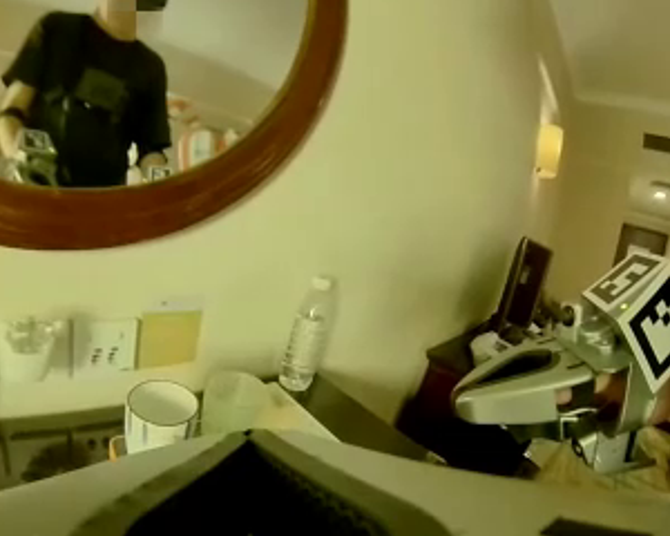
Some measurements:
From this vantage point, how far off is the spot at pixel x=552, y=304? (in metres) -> About 3.015 metres
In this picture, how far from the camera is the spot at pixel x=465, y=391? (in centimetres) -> About 25.9 centimetres
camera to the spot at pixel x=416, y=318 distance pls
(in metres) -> About 1.141 metres
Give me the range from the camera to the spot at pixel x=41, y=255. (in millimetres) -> About 293 millimetres
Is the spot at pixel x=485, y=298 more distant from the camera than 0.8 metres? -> Yes
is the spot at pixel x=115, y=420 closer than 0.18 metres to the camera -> No
